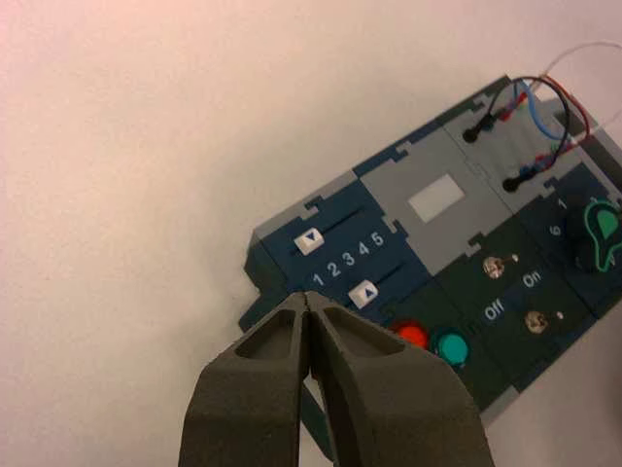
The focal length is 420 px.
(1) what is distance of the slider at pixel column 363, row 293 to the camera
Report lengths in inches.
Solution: About 12.3 inches
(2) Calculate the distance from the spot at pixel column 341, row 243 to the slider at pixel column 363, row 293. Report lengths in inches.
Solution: About 1.7 inches
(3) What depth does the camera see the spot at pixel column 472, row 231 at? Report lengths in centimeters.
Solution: About 36.2 centimeters
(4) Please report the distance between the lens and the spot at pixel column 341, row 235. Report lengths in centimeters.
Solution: About 33.4 centimeters
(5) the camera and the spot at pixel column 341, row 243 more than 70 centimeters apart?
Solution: No
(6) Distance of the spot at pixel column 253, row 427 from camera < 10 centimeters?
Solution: Yes
